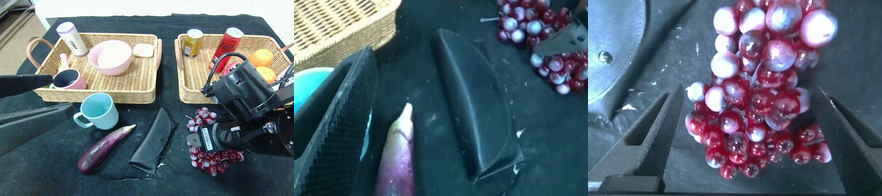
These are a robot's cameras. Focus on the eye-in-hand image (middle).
Operator: Please check if the case near column 473, row 101's width goes beyond 100 mm.
Robot: No.
Operator: How long do you think the case near column 473, row 101 is? Reply in plain English.
Robot: About 165 mm, I think.
